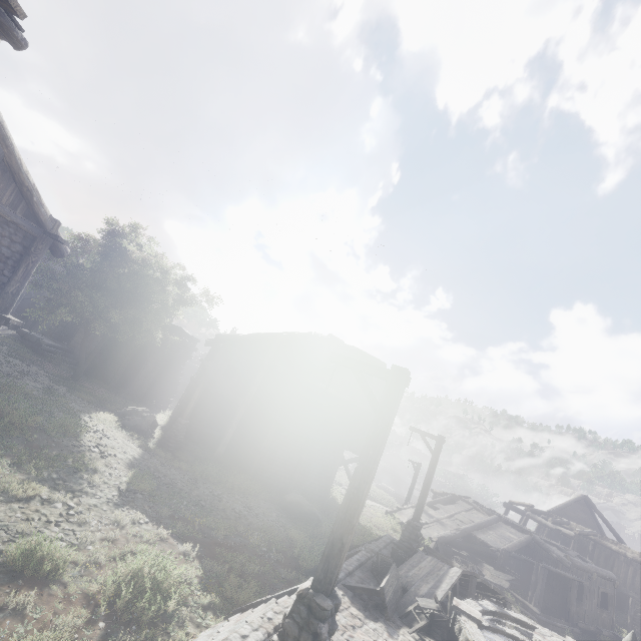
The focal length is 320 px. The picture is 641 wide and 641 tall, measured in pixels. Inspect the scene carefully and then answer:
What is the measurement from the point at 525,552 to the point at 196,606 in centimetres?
2256

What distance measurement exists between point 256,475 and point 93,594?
12900mm

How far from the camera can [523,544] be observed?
806 inches

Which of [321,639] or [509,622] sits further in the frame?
[509,622]

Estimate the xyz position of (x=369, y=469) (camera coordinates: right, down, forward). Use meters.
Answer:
(0.77, 2.36, 5.09)

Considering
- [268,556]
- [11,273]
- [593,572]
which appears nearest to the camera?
[11,273]

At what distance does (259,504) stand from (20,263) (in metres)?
13.8

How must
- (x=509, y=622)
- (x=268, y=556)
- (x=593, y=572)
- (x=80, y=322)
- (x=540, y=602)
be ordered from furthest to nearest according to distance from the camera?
(x=80, y=322) → (x=593, y=572) → (x=540, y=602) → (x=268, y=556) → (x=509, y=622)

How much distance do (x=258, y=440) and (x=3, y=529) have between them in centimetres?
1390

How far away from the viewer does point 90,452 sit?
12.2 m

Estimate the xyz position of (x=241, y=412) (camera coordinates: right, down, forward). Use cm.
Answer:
(-467, 545, 1905)

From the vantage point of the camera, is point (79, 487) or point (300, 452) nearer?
point (79, 487)

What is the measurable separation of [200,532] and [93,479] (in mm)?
4006

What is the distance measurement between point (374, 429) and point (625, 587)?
35257mm

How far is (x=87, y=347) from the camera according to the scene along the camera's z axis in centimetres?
2678

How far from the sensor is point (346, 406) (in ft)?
71.4

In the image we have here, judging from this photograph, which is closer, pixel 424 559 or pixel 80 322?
pixel 424 559

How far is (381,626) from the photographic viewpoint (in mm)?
6969

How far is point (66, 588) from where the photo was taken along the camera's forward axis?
637cm

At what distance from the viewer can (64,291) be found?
18.6m

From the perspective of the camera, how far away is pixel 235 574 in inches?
364

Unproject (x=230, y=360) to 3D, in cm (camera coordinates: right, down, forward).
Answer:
(-604, 266, 2158)

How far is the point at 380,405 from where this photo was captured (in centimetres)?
545
